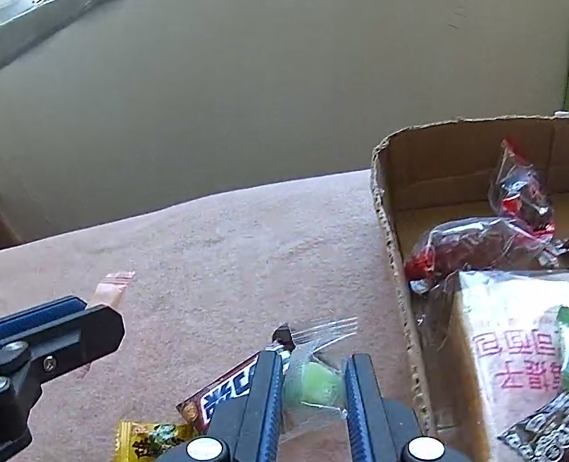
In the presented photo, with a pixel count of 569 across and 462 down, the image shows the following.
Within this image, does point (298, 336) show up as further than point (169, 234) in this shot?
No

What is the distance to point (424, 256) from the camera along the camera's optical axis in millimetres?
193

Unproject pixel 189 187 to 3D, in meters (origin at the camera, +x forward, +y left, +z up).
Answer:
(0.792, 0.176, 0.081)

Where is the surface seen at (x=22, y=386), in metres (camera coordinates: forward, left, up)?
(0.098, 0.072, -0.041)

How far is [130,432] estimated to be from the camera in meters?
0.194

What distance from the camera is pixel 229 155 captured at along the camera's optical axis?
0.760m

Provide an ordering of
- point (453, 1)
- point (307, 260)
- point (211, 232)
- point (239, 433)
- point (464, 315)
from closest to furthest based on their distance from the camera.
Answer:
point (239, 433) → point (464, 315) → point (307, 260) → point (211, 232) → point (453, 1)

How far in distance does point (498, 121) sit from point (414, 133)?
5.9cm

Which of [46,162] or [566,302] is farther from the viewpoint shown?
[46,162]

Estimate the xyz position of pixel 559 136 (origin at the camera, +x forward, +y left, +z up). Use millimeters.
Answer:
(249, -186, 67)

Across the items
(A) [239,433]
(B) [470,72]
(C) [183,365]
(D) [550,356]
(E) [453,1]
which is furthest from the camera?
(B) [470,72]

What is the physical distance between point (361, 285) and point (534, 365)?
0.411 feet

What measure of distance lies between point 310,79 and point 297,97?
37mm

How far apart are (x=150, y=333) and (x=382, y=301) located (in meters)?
0.143

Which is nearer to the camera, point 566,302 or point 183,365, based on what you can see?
point 566,302

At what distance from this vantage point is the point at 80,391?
0.232 m

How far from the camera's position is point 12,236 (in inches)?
32.59

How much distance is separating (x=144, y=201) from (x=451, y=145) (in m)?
0.652

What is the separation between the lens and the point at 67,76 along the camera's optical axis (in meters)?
0.632

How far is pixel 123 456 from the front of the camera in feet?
0.603

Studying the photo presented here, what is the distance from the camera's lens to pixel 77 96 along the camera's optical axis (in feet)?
2.152

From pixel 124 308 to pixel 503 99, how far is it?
759 mm

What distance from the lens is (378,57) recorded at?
26.54 inches
